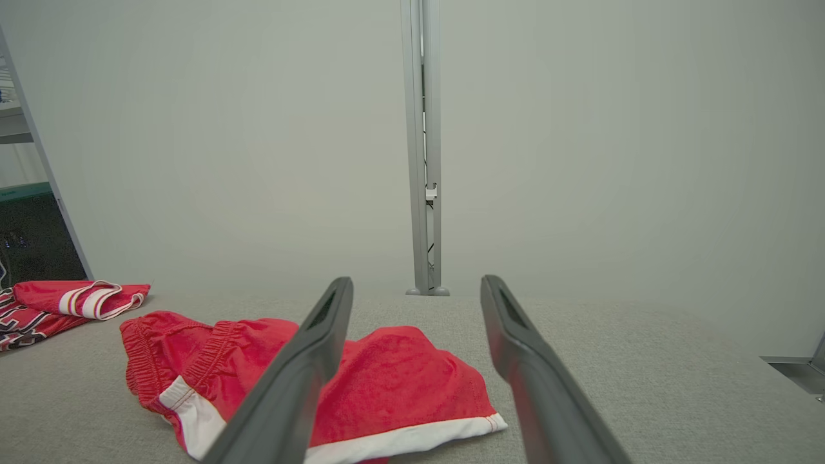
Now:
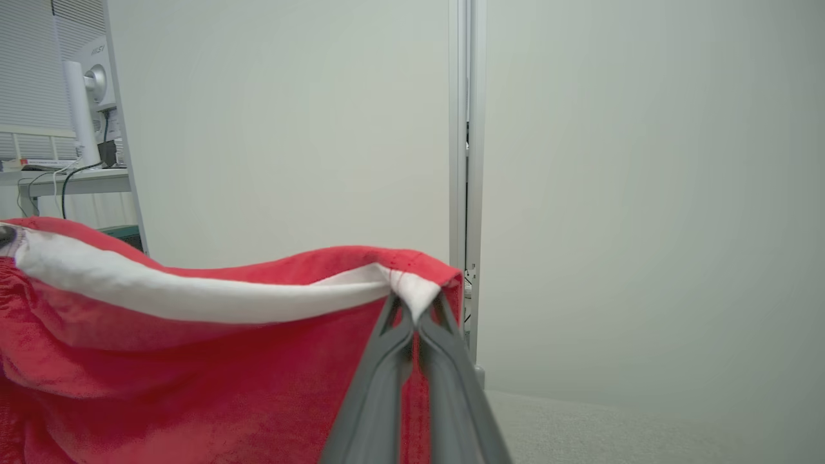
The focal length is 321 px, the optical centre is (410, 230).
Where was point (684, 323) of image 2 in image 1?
[638, 224]
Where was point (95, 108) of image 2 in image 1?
out of view
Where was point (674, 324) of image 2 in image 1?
[629, 226]
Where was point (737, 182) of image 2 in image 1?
[690, 83]
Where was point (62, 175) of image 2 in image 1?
out of view
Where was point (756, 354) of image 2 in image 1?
[700, 247]
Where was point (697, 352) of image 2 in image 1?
[648, 250]
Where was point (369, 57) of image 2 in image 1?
out of view
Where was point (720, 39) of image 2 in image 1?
out of view
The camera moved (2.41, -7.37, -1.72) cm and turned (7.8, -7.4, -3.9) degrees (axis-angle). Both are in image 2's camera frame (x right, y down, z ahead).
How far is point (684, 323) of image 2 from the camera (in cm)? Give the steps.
In image 1: (638, 224)
Lens distortion: too large to triangulate
Estimated depth ≈ 61.8 cm
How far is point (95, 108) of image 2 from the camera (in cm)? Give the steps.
In image 1: out of view, so can't triangulate
Estimated depth ≈ 100.6 cm
